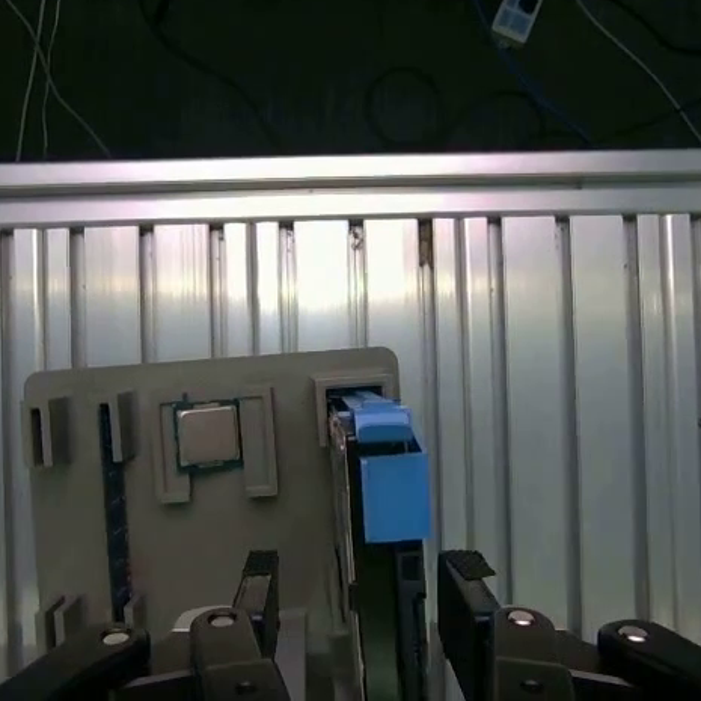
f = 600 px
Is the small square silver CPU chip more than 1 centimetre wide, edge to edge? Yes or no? Yes.
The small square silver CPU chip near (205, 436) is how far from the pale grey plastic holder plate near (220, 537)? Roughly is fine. 6 centimetres.
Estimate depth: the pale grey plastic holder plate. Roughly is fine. 33 centimetres.
